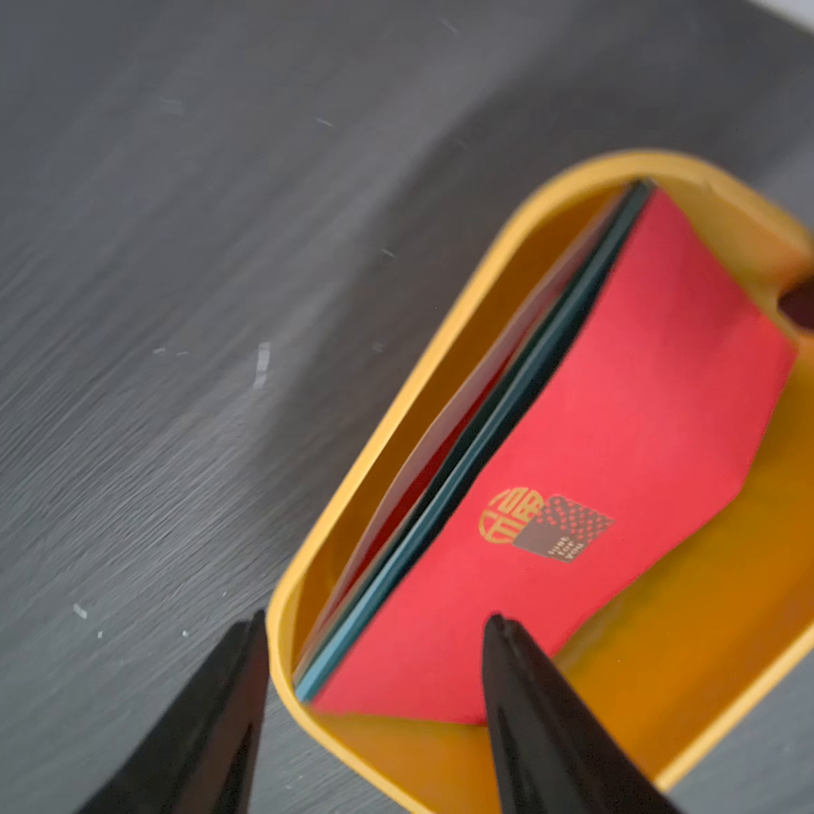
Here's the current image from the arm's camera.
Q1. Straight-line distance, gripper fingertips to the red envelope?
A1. approx. 11.1 cm

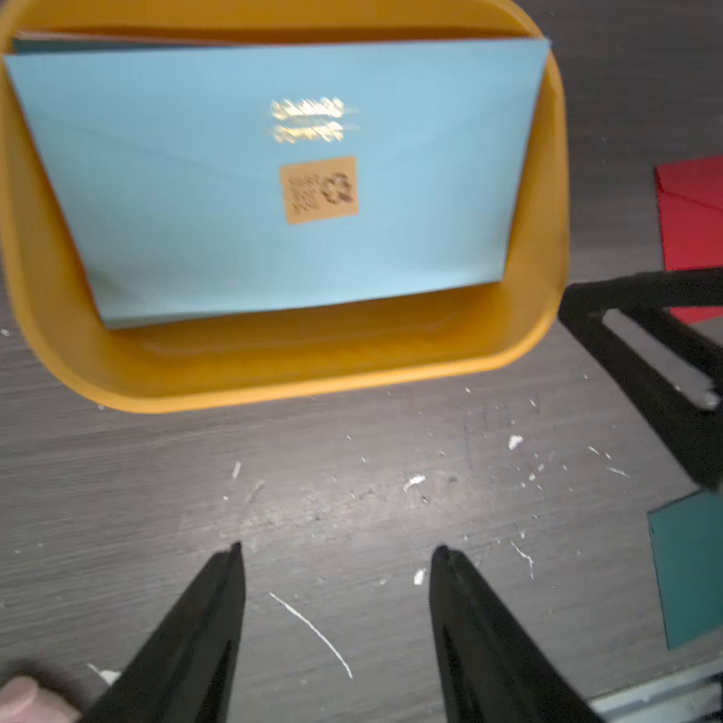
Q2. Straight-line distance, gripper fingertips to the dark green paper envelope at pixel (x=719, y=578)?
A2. approx. 39.7 cm

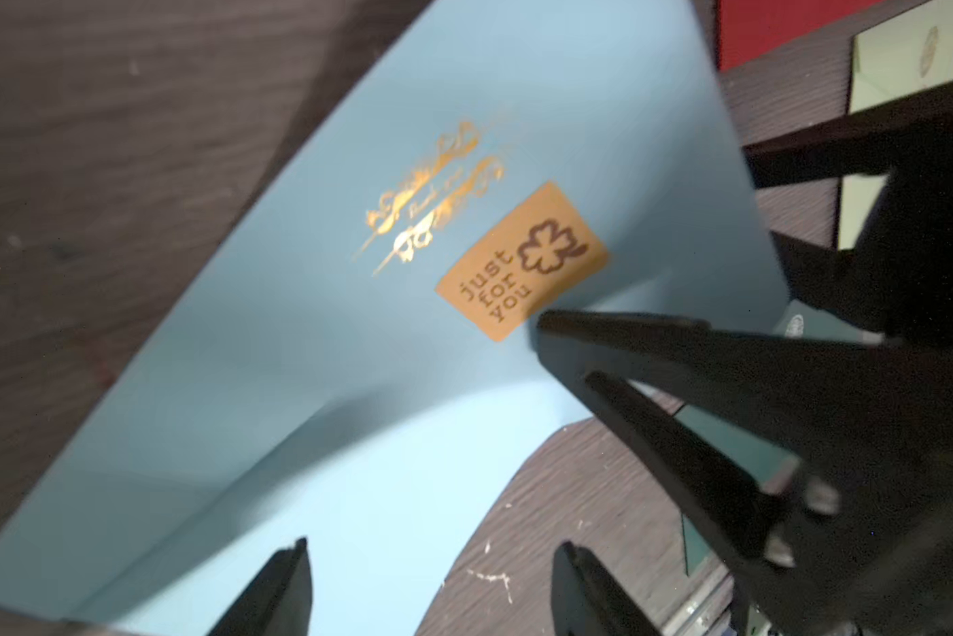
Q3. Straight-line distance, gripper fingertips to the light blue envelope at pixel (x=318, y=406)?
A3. approx. 4.2 cm

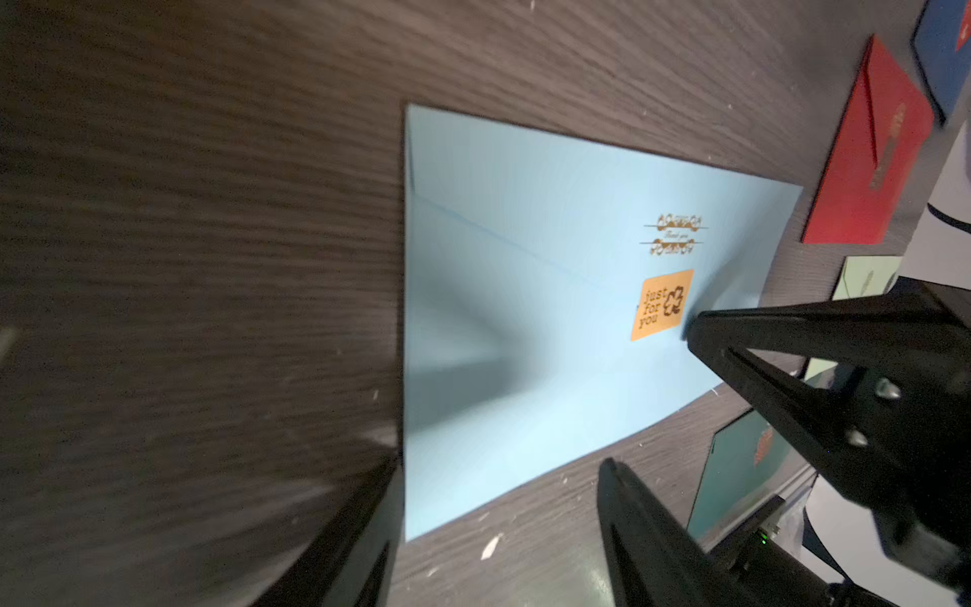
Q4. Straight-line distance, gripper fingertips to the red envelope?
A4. approx. 35.1 cm

